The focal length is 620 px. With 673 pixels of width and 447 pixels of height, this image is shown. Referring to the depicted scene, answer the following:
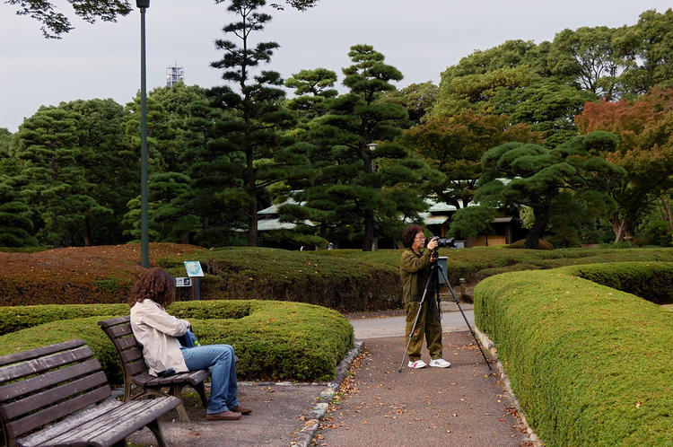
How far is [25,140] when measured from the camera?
96.2 ft

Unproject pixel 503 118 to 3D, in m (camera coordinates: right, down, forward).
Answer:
(7.92, -4.95, 29.39)

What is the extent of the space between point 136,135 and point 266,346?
90.2ft

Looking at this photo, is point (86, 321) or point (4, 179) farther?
point (4, 179)

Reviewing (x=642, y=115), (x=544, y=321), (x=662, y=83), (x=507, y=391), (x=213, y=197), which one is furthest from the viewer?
(x=662, y=83)

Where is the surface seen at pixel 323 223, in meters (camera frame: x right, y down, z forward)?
(-0.54, -0.02, 25.58)

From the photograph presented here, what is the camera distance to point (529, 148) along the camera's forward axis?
24.6m

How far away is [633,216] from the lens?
2903 centimetres

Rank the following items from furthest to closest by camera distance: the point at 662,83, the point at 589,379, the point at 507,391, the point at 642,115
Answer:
the point at 662,83
the point at 642,115
the point at 507,391
the point at 589,379

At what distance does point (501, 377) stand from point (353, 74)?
57.6 ft

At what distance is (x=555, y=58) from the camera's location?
45.3 m

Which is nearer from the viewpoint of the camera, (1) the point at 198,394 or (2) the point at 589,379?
(2) the point at 589,379

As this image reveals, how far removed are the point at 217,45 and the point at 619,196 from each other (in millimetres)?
18838

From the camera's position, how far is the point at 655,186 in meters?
26.8

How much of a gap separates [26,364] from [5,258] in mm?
8904

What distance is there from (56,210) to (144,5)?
20.2m

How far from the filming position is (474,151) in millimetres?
28984

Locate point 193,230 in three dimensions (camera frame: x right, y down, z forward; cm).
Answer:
(-576, 27, 2500)

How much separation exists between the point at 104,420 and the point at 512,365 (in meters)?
3.86

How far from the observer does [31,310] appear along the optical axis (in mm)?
8477

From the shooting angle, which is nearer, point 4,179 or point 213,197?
point 213,197

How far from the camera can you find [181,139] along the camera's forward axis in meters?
29.4

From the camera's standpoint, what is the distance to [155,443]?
4676 millimetres
